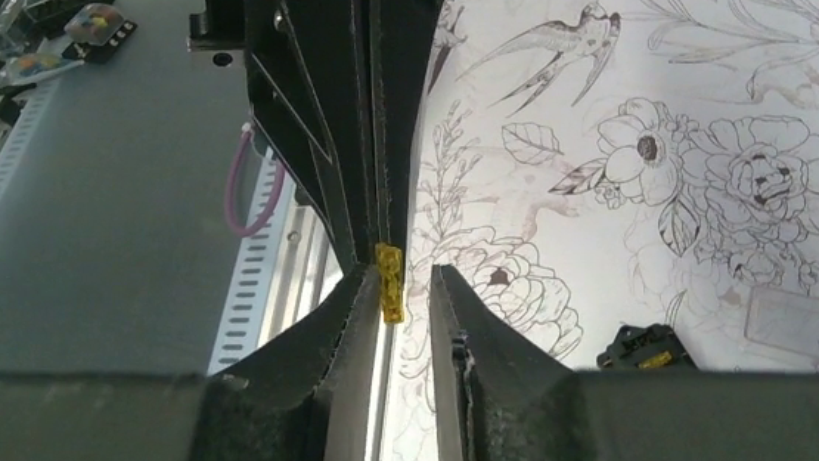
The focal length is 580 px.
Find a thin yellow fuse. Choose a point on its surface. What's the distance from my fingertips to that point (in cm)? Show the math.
Where the fingertips would meet: pixel (389, 276), depth ≈ 14.9 cm
Thin yellow fuse: pixel (388, 297), depth ≈ 15.1 cm
Forward = object depth − fingertip depth = 15.1 − 14.9 = 0.2 cm
Right of the fingertips ≈ 0.0 cm
Down from the fingertips ≈ 0.6 cm
Total distance = √(forward² + right² + down²) = √(0.2² + 0.0² + 0.6²) = 0.6 cm
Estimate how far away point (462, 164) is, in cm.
49.4
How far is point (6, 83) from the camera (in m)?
0.773
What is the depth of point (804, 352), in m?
0.348
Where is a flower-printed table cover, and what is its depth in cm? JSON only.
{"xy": [651, 132], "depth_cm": 45.5}
